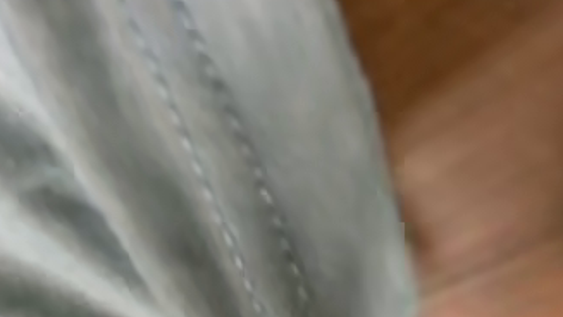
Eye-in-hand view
the spot at pixel (484, 40) z-depth: 8.3 centimeters
depth reading for the spot at pixel (353, 14): 8.4 centimeters
the spot at pixel (448, 37) observed depth: 8.3 centimeters
Euclidean the spot at pixel (501, 43)–the spot at pixel (546, 83): 1.0 centimeters
